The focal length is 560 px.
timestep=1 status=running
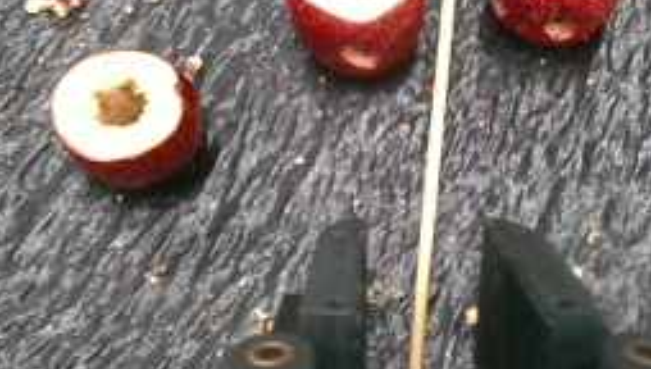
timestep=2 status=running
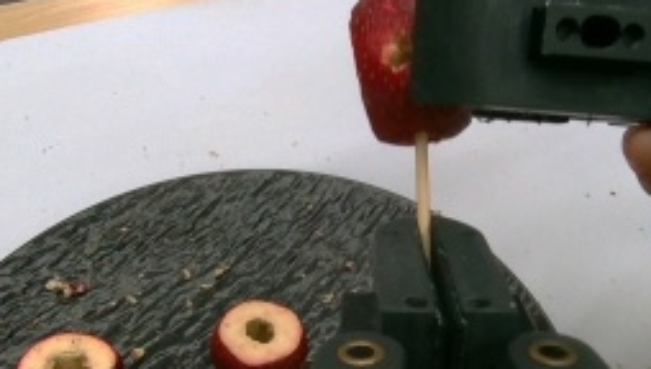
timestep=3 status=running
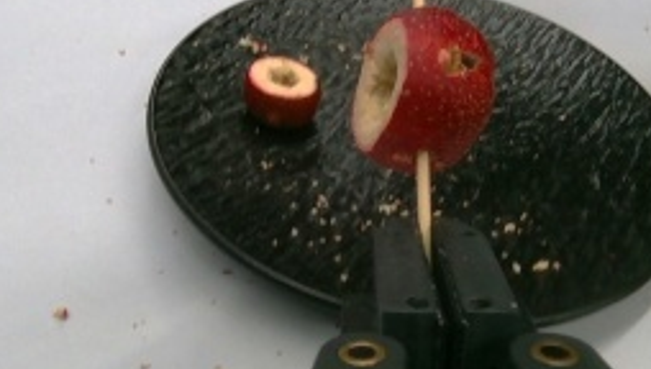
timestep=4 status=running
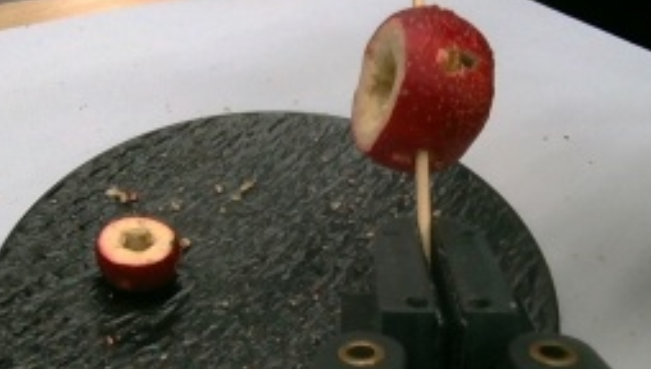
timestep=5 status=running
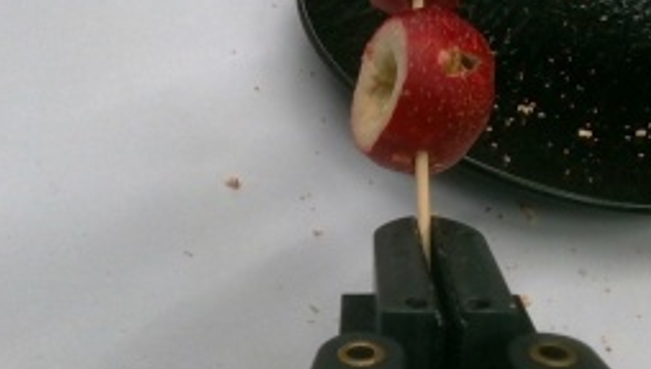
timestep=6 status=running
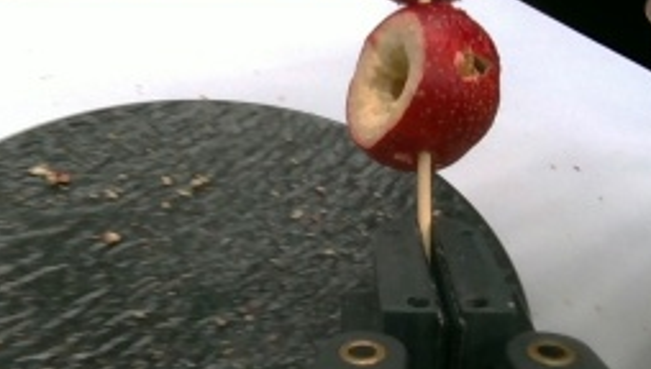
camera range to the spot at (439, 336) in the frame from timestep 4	77 mm.
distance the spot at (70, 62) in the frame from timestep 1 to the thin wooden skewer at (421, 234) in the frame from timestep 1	93 mm.
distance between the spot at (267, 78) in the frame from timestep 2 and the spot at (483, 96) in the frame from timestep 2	263 mm.
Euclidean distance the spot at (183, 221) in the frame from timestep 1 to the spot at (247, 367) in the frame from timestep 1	66 mm.
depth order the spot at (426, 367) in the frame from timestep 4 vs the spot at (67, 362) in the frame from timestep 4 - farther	The spot at (67, 362) in the frame from timestep 4.
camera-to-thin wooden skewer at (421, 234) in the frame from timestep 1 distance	122 mm.
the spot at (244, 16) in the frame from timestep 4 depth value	445 mm.
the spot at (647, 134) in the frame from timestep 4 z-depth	354 mm.
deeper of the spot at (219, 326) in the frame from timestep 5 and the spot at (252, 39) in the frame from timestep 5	The spot at (252, 39) in the frame from timestep 5.
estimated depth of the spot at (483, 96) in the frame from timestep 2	96 mm.
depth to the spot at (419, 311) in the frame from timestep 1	115 mm.
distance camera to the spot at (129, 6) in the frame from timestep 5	241 mm.
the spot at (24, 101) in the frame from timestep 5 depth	198 mm.
